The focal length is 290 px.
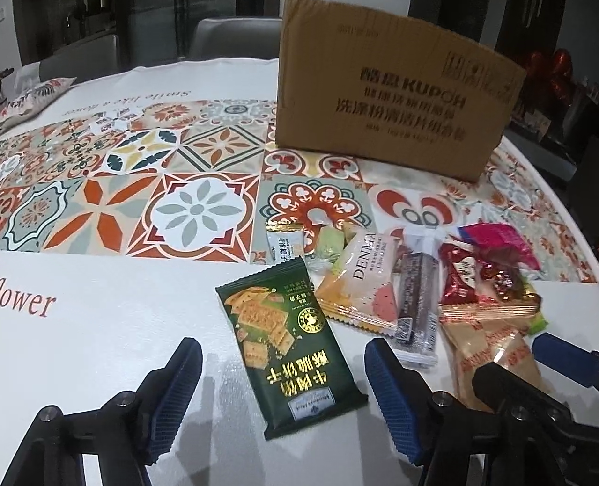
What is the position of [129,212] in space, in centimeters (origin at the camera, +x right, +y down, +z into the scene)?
(-13.5, -2.7, 20.2)

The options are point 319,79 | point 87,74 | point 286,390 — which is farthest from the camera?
point 87,74

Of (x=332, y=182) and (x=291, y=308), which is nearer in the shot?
(x=291, y=308)

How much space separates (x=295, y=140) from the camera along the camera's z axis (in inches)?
10.53

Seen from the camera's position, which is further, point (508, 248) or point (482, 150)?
point (482, 150)

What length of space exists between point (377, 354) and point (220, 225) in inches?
5.62

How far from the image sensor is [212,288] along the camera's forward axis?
0.166 meters

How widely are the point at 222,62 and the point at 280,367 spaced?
0.640 metres

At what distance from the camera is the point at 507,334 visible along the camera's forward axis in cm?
12.2

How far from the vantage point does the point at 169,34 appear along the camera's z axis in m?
1.115

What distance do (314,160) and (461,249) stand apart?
6.12 inches

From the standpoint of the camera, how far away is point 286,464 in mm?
106

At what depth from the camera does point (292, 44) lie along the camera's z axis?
193 mm

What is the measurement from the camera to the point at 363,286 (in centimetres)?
15.7

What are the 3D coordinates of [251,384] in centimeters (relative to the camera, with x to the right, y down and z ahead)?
(-2.2, 6.7, 12.3)

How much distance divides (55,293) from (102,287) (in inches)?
1.68

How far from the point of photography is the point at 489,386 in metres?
0.093

